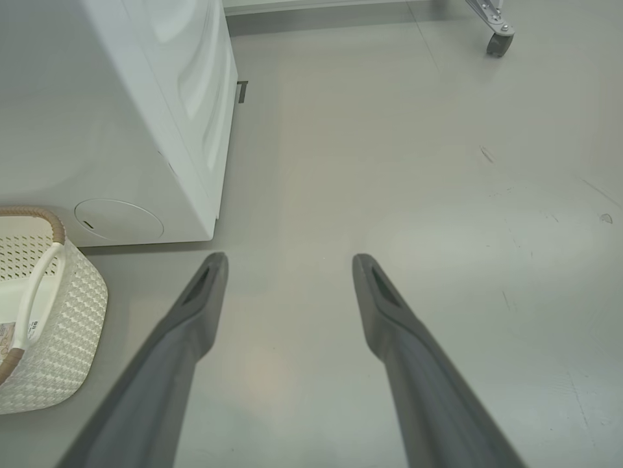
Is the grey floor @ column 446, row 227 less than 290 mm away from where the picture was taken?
No
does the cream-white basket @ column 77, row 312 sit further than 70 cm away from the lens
No
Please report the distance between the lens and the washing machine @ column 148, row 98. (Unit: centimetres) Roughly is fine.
Roughly 26 cm
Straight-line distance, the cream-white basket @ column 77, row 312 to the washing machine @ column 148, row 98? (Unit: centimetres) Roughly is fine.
Roughly 24 cm
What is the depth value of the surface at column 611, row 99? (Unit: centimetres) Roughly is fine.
Roughly 64 cm
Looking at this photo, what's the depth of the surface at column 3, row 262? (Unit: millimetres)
Roughly 385 mm
